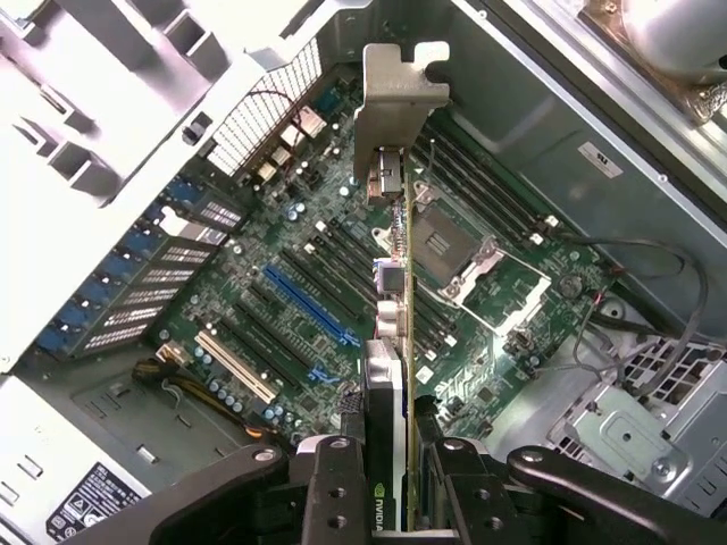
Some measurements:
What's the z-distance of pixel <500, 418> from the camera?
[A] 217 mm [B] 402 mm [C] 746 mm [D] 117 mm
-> [B] 402 mm
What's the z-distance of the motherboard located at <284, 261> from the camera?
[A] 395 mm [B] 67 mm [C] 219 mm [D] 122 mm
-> [A] 395 mm
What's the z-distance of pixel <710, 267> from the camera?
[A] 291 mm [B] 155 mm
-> [A] 291 mm
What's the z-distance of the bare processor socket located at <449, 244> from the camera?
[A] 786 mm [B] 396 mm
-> [B] 396 mm
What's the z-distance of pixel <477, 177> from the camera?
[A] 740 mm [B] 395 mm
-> [B] 395 mm
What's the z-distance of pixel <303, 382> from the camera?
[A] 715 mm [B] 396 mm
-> [B] 396 mm
